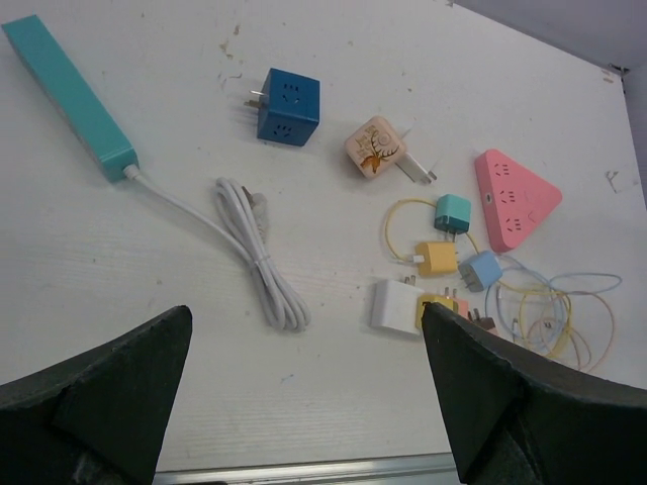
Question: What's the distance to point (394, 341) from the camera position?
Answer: Approx. 473 millimetres

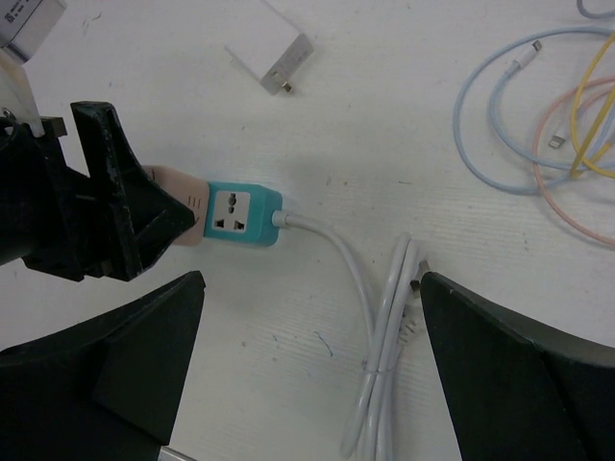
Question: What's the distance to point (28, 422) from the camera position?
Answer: Approx. 61 millimetres

